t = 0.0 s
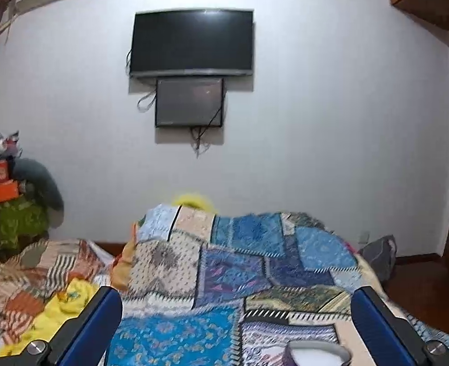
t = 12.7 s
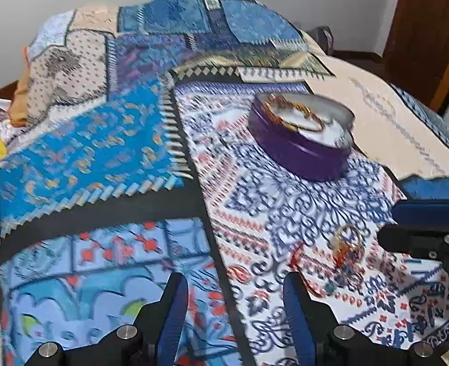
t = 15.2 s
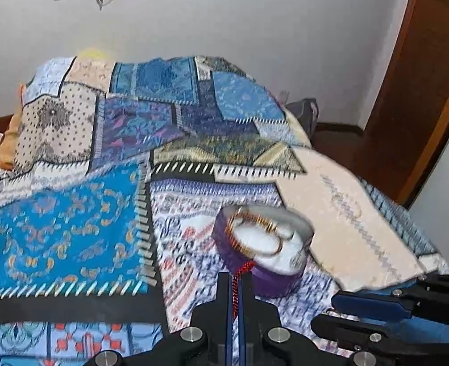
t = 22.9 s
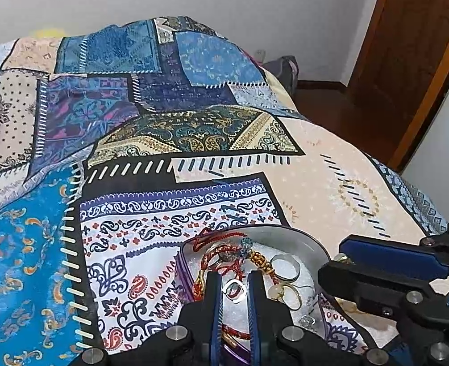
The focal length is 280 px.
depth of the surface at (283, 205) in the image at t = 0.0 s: 1.7 metres
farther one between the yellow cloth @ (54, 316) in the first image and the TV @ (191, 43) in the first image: the TV
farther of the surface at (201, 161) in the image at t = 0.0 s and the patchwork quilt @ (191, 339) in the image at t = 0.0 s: the surface at (201, 161) in the image at t = 0.0 s
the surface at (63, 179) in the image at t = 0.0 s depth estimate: 1.7 metres
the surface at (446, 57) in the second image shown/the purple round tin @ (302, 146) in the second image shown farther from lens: the surface at (446, 57) in the second image shown
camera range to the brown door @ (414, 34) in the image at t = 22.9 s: 1.3 metres
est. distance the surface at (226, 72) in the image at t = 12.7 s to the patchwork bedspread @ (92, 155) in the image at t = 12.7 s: 0.2 metres
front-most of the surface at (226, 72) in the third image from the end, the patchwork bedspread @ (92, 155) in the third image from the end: the patchwork bedspread @ (92, 155) in the third image from the end
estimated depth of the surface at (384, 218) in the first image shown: 1.8 metres
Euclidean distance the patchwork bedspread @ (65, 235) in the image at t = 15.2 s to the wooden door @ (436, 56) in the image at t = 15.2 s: 2.2 metres
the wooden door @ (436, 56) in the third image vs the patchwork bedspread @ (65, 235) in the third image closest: the patchwork bedspread
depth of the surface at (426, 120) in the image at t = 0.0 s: 1.7 metres
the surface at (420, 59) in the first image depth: 1.6 metres
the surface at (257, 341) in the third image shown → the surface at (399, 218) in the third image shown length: 0.4 metres
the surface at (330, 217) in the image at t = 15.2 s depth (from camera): 0.4 metres
